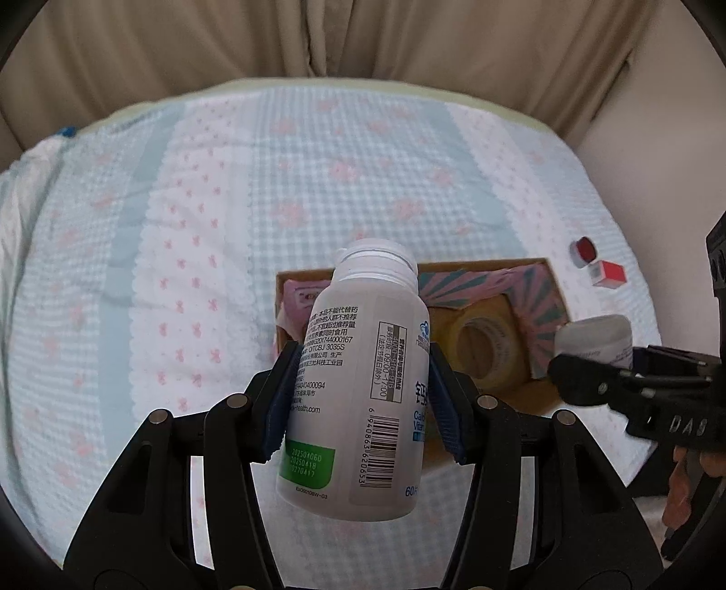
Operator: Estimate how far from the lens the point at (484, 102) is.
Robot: 66 cm
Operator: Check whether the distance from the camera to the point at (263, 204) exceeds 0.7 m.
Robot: no
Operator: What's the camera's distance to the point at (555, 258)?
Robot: 46 cm
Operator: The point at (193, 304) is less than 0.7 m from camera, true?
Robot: yes
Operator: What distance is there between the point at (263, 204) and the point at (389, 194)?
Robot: 21 cm
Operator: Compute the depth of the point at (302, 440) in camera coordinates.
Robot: 8 cm
